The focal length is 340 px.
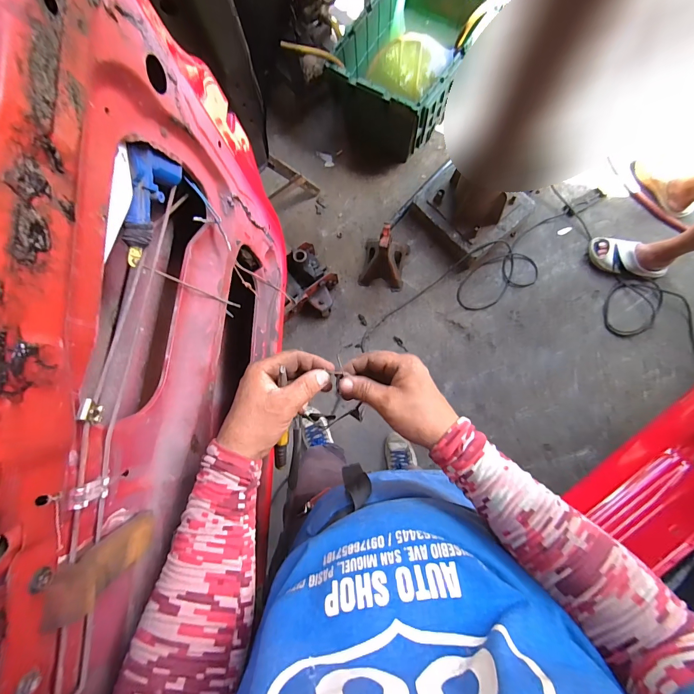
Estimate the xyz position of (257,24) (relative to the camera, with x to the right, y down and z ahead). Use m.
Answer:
(-0.175, -0.630, 0.664)

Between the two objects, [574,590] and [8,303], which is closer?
[8,303]

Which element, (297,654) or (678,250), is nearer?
(297,654)

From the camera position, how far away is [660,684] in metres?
0.219

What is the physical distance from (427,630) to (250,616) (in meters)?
0.163

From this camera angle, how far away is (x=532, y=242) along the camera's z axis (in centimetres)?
145.8

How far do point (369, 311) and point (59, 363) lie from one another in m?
1.246

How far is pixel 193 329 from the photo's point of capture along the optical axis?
39.7 centimetres

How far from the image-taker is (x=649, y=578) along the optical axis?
26.0 cm

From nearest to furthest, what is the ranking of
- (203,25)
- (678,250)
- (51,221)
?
(51,221) → (203,25) → (678,250)

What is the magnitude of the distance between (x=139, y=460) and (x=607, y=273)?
1736mm

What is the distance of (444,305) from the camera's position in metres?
1.396

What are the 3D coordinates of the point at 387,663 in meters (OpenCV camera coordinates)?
(0.027, 0.209, 0.224)

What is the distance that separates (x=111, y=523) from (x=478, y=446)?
0.329 meters

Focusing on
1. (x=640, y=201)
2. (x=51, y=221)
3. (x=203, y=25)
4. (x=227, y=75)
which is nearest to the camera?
(x=51, y=221)

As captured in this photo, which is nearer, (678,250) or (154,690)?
(154,690)

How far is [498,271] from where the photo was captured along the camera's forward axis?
1.420 meters

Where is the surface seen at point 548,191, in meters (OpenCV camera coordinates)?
(0.889, -0.685, 1.493)

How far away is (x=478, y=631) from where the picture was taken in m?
0.236

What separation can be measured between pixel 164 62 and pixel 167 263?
0.220 metres

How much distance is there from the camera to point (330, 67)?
1.274 meters

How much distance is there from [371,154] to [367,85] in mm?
289

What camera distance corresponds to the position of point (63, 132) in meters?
0.208
